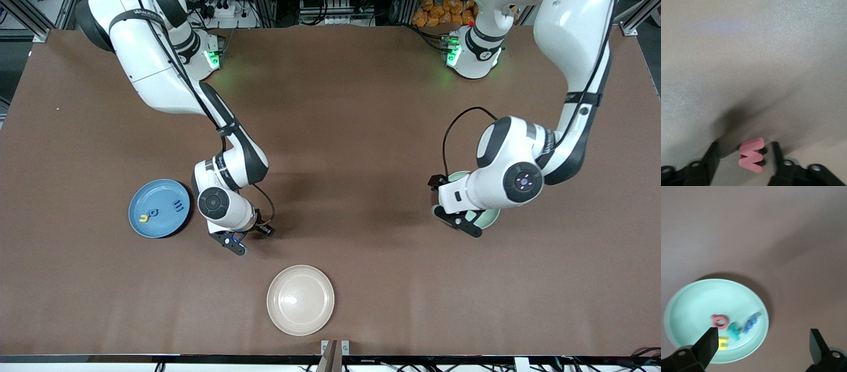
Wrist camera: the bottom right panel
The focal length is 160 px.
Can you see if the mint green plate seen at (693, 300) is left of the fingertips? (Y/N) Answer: Y.
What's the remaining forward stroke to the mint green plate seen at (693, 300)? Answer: The mint green plate seen at (693, 300): 148mm.
